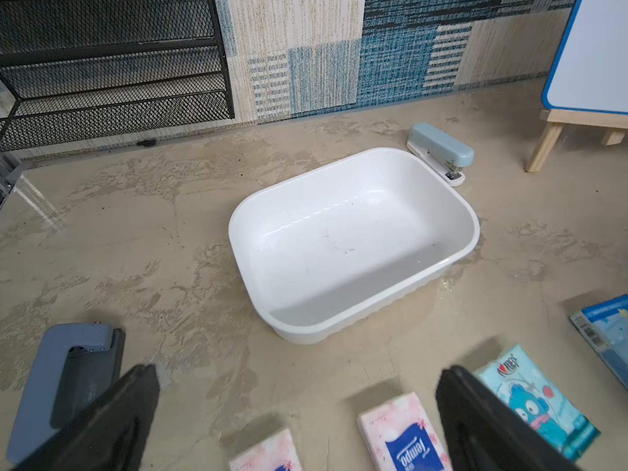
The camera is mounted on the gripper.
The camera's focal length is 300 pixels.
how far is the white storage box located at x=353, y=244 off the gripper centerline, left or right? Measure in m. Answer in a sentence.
To be in line with the white storage box located at x=353, y=244, the fingertips should slide 0.064 m to the right.

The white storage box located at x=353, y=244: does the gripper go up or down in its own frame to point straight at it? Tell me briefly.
It's down.

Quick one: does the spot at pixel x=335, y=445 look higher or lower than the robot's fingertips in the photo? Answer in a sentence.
The spot at pixel x=335, y=445 is lower in the photo.

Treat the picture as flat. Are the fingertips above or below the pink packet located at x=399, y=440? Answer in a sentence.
The fingertips appear above the pink packet located at x=399, y=440 in the picture.

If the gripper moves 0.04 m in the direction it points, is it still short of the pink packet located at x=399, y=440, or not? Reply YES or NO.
YES

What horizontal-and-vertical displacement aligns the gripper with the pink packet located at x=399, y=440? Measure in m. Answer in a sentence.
The gripper is lined up with the pink packet located at x=399, y=440 once it moves 0.074 m to the right and 0.154 m down.

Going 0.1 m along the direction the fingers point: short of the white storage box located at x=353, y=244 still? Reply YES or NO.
YES

